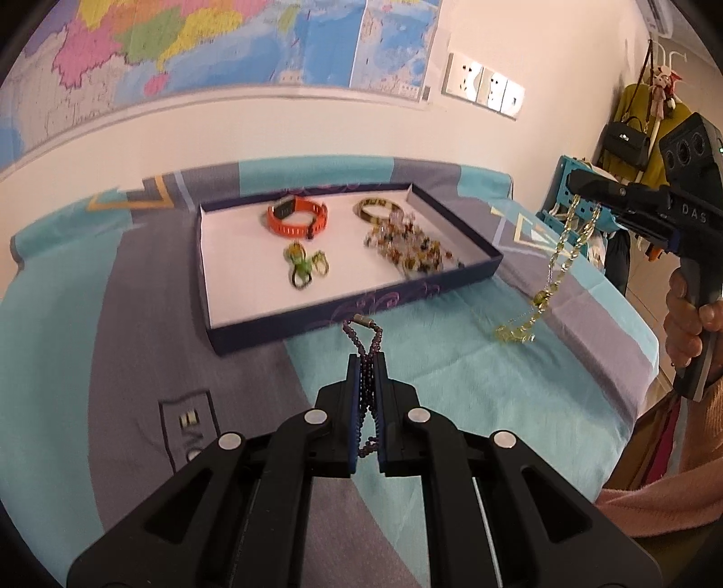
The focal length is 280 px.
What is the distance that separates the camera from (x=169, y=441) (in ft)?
0.389

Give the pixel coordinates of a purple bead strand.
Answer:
[361, 331]

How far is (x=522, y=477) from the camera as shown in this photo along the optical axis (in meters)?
0.049

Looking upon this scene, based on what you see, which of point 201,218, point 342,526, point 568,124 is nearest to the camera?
point 342,526

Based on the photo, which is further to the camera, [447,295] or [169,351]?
[447,295]

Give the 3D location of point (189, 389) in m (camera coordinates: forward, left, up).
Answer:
(0.149, 0.115, -0.064)

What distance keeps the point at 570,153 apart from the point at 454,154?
595mm

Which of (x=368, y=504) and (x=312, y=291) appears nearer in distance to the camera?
(x=368, y=504)

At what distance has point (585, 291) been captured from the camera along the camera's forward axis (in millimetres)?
323

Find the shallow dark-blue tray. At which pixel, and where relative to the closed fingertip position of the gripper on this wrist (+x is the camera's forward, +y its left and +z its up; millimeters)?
(316, 317), offset (65, 33, 16)

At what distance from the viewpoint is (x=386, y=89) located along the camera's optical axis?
1.164 feet

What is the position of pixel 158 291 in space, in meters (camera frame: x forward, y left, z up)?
(0.201, 0.185, 0.000)

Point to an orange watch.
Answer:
(298, 217)

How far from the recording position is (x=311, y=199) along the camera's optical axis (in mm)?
327

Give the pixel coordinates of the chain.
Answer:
(556, 266)

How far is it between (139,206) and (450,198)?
49.5 cm

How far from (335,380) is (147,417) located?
13.3 centimetres

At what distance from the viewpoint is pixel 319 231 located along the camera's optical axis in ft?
0.976

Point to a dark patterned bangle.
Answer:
(377, 209)

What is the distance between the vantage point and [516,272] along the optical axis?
31.7 cm

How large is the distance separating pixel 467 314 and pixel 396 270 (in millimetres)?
83

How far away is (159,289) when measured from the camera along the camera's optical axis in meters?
0.202
